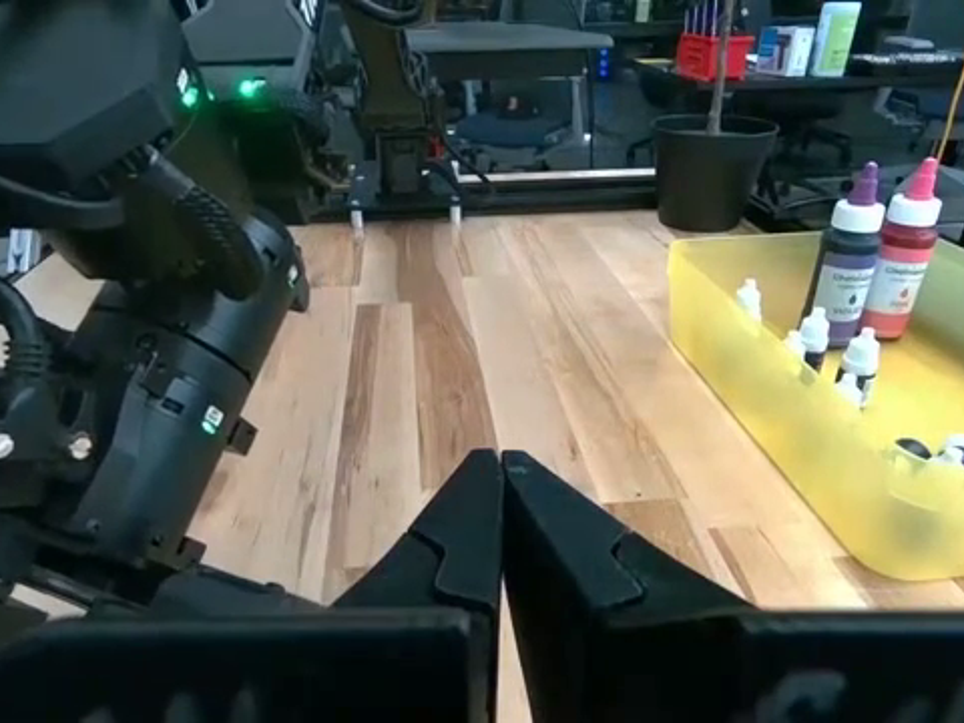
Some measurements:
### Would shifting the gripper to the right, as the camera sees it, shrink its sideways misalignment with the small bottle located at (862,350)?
yes

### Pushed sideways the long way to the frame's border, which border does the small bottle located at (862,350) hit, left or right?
left

